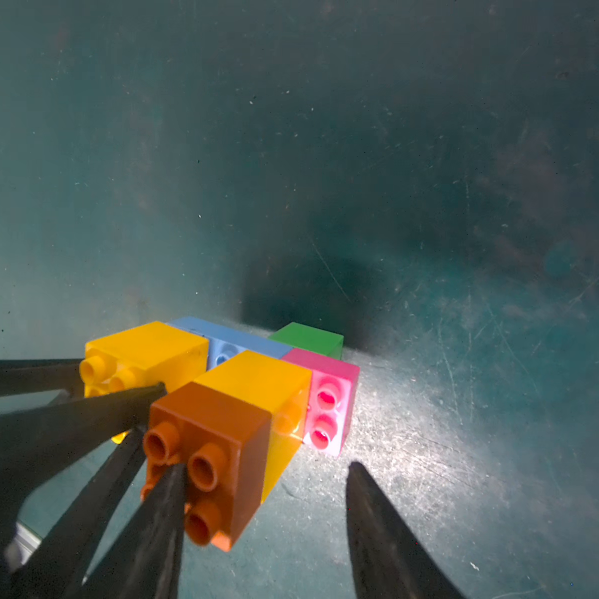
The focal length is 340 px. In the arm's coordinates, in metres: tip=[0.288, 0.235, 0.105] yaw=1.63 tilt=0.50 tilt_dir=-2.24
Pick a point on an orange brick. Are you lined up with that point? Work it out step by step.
Orange brick: pixel (211, 440)
Spot straight below the gripper: (257, 486)
Gap right in the image ≈ -0.007 m
Gap up in the image ≈ 0.018 m
Image right, in the arm's axes = (cos(yaw), sin(yaw)) = (cos(1.63), sin(1.63)) = (-0.059, 0.998)
Image up, in the arm's axes = (-sin(yaw), cos(yaw)) = (-0.998, -0.059)
Move = gap right × image right + gap up × image up = -0.007 × (-0.059, 0.998) + 0.018 × (-0.998, -0.059) = (-0.018, -0.008) m
New position = tip + move = (0.288, 0.235) + (-0.018, -0.008) = (0.270, 0.227) m
Length of the move = √((-0.018)² + (-0.008)²) = 0.01970 m
Lined up (within 0.02 m)? 0.01970 < 0.02, so yes
